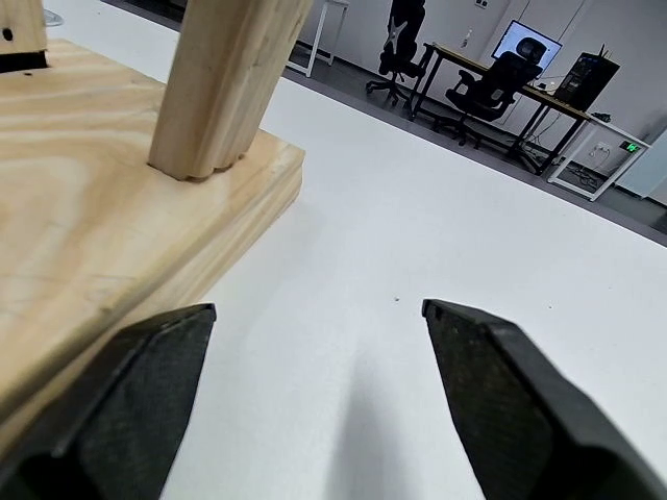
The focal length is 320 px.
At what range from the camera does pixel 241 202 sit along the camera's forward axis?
126 mm

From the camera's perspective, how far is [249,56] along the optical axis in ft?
0.350

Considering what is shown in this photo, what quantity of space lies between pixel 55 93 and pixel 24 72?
0.107ft

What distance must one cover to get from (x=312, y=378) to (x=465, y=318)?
66 millimetres

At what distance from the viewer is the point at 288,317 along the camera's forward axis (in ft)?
0.460

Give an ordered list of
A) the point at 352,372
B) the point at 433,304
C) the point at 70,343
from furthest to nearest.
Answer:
the point at 352,372 → the point at 433,304 → the point at 70,343

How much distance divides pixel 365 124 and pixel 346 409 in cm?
33.8

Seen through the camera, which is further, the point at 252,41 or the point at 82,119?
the point at 82,119

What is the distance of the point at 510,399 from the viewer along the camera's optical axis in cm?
6.1

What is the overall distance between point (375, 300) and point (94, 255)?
4.72 inches

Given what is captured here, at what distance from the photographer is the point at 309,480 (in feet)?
0.318

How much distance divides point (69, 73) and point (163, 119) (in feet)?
0.339

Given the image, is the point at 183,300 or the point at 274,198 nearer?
the point at 183,300

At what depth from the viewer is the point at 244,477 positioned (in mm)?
92

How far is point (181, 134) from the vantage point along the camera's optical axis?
117 millimetres

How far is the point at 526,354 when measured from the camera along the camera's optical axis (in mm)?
63

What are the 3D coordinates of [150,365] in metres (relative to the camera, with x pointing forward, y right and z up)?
(0.065, -0.036, -0.018)

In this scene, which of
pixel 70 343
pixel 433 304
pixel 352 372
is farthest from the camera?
pixel 352 372

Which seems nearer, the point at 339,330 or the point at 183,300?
the point at 183,300

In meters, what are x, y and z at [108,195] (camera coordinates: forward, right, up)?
(0.104, -0.071, 0.027)

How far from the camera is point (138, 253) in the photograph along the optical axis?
9.1cm

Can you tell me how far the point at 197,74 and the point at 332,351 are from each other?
113mm

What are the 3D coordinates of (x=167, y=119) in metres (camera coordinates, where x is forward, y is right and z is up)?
(0.116, -0.059, 0.059)
